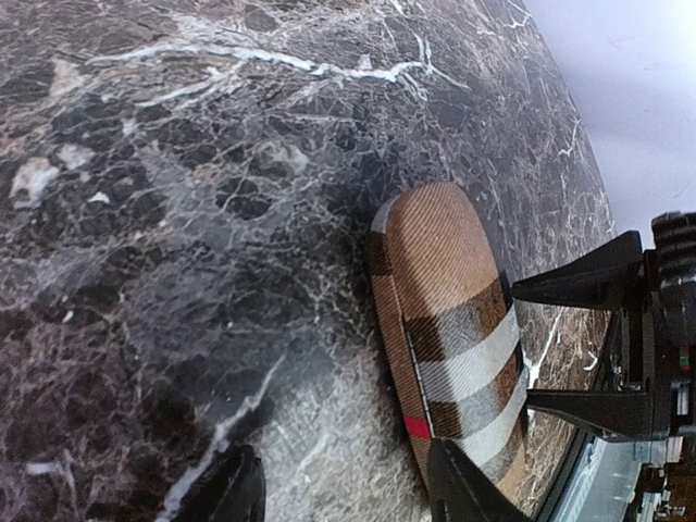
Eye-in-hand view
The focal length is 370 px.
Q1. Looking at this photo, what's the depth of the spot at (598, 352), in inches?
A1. 13.5

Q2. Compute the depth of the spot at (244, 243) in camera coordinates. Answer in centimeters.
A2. 12.1

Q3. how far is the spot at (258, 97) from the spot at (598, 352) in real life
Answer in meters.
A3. 0.421

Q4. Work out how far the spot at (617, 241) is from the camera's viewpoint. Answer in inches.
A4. 6.2

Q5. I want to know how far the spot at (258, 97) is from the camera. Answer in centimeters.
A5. 13.1

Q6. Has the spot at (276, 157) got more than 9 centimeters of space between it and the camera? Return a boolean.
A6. True

